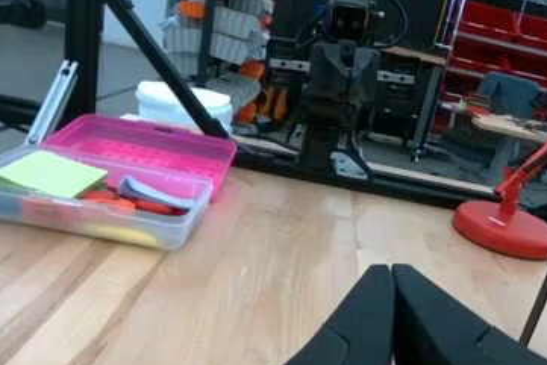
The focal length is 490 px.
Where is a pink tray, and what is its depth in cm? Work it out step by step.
Pixel: (141, 143)
Edges: (68, 125), (227, 170)
Size in pixels = sqrt((227 - 68)**2 + (170 - 125)**2) = 165 px
Actual size ~ 21.5 cm
Depth = focal length * actual size / size in pixels = 490 * 21.5 / 165 = 63.8 cm
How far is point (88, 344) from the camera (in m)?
0.330
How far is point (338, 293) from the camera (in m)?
0.466
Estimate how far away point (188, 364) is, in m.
0.334
